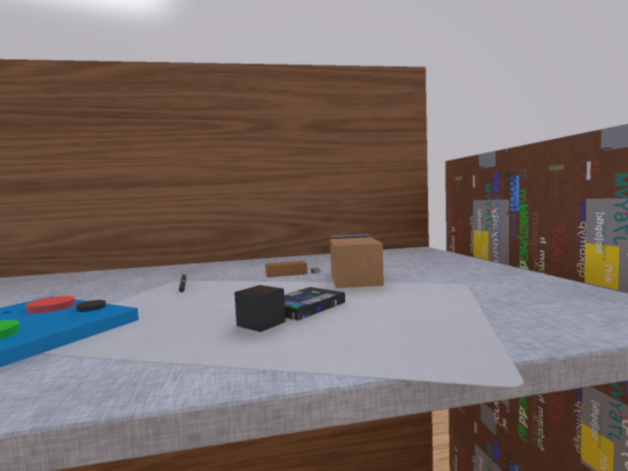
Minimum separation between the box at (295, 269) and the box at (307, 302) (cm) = 16.2
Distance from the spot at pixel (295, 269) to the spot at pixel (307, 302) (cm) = 24.2
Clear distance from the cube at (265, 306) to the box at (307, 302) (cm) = 1.0
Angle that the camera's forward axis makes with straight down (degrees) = 85
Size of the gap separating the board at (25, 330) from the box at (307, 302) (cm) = 14.6
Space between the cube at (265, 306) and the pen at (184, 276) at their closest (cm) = 20.1
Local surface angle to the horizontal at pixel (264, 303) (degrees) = 90
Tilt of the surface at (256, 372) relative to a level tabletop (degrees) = 3
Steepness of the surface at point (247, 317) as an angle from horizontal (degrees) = 90
